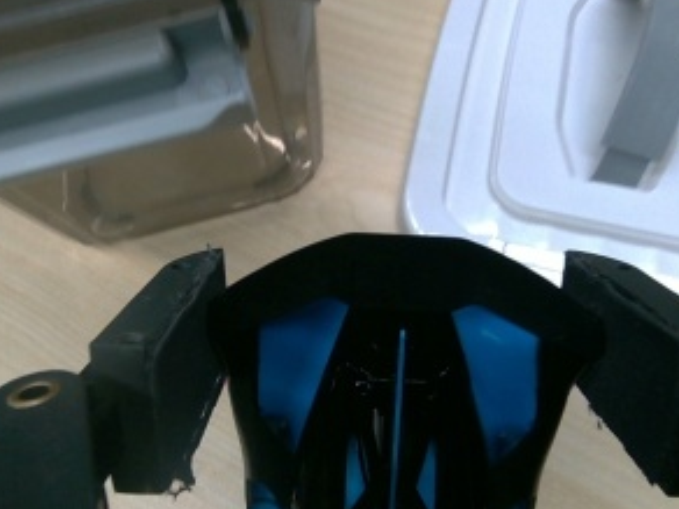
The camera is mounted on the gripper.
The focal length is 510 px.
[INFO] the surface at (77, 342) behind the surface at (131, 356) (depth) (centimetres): 15
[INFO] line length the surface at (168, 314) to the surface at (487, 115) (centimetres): 20
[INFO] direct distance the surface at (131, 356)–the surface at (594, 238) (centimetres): 19
